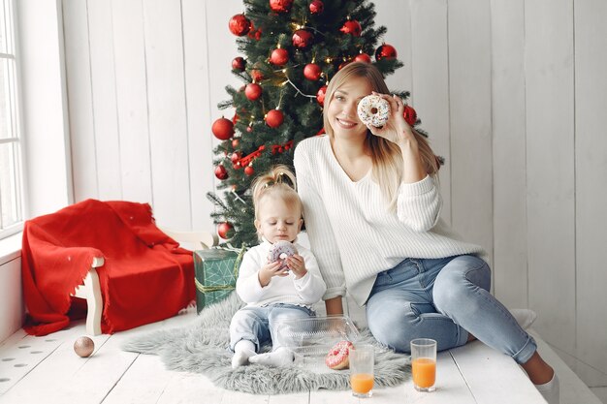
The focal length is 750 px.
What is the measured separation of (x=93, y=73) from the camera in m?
3.48

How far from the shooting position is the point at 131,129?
11.5ft

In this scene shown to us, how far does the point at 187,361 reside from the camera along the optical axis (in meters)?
2.32

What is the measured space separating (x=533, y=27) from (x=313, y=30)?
47.5 inches

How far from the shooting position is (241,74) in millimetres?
3039

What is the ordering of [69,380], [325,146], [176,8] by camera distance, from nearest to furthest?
[69,380], [325,146], [176,8]

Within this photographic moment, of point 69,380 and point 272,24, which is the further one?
point 272,24

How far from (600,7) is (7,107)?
2.70 meters

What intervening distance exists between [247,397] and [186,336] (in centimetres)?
59

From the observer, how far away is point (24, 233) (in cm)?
293

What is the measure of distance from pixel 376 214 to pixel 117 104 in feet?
5.09

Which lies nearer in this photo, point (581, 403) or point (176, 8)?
point (581, 403)

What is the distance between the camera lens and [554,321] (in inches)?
140

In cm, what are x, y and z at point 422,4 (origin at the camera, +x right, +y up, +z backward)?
(54, 90, -342)

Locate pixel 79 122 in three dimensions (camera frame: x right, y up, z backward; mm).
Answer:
(-1051, 374, -3516)

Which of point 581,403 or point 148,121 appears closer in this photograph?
point 581,403

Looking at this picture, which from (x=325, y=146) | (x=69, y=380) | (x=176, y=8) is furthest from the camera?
(x=176, y=8)

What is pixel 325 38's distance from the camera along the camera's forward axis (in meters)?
2.77

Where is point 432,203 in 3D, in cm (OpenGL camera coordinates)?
(42, -1, -242)

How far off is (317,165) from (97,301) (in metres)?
0.95

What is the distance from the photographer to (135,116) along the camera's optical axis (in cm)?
350

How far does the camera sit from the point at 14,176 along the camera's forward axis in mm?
3348

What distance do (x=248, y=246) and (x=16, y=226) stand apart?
1111 mm
